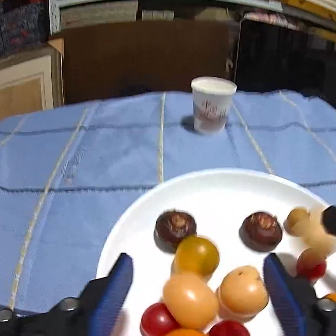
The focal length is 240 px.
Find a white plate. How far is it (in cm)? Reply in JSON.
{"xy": [212, 190], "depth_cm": 26.1}
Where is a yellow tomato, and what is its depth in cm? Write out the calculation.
Position in the image: (196, 255)
Opposite edges: (175, 252), (219, 261)
Size in the image = sqrt((219 - 175)^2 + (261 - 252)^2) = 45 px
True size: about 3.6 cm
Distance = focal length * true size / size in the image = 240 * 3.6 / 45 = 19.2 cm
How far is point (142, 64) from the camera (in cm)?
101.2
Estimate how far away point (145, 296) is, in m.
0.183
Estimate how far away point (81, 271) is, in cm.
20.2
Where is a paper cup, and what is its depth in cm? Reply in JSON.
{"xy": [213, 105], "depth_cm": 35.0}
